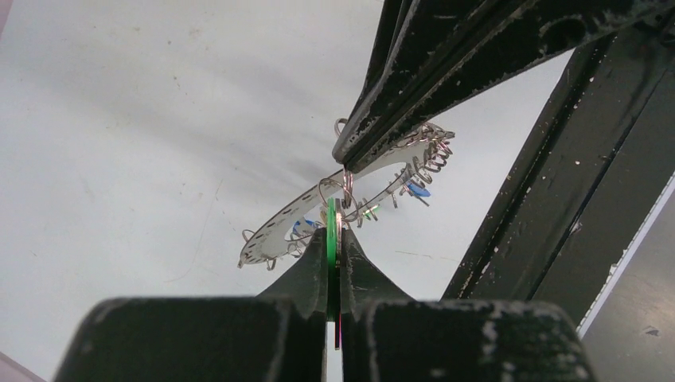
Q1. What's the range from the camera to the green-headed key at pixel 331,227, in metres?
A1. About 0.118m from the camera.

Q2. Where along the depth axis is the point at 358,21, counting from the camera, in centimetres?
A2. It's 40.6cm away.

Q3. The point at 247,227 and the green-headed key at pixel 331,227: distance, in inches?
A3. Best guess: 13.5in.

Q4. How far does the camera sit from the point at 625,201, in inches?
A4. 14.4in, roughly.

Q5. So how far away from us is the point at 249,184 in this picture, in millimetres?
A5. Approximately 437mm.

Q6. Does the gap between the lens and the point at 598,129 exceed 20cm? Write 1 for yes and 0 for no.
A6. 1

